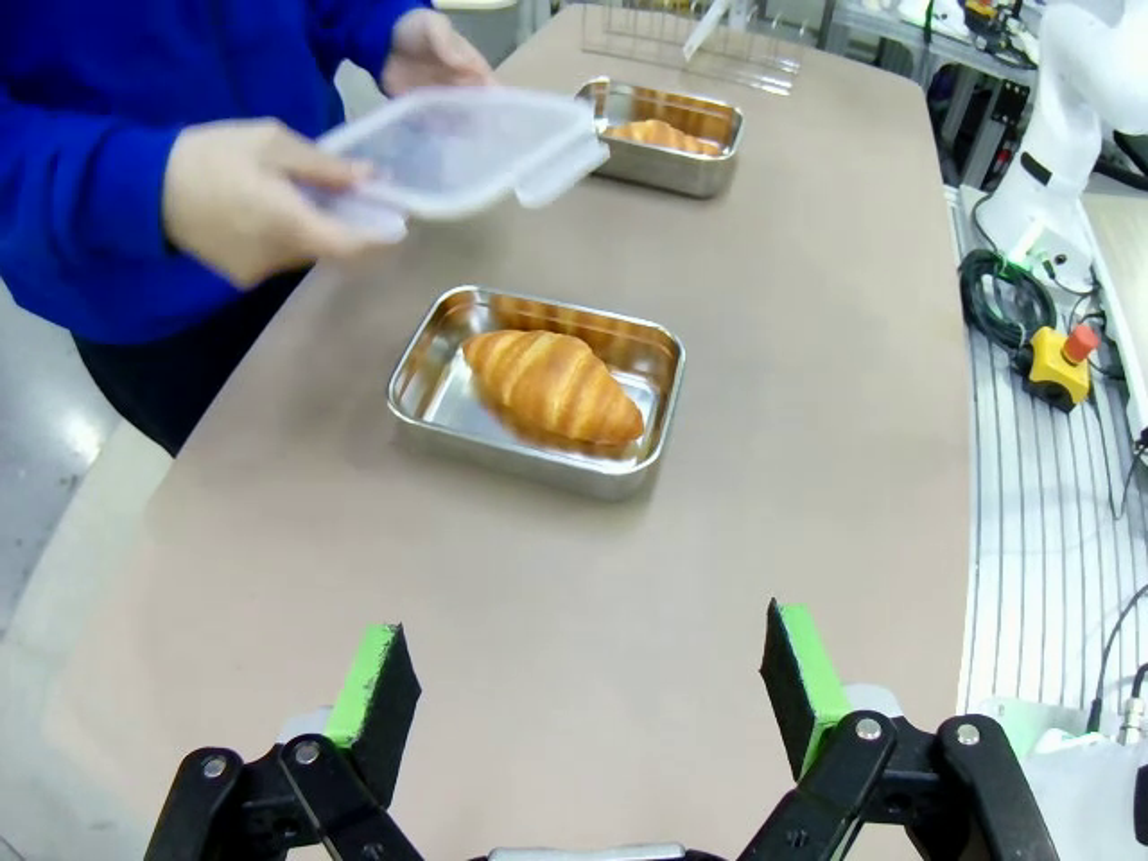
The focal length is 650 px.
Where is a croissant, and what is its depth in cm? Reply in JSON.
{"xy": [547, 377], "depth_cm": 43.6}
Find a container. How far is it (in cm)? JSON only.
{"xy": [643, 368], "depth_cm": 48.0}
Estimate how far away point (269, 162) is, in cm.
31.5
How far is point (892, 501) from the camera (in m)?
0.441
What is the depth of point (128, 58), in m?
0.328
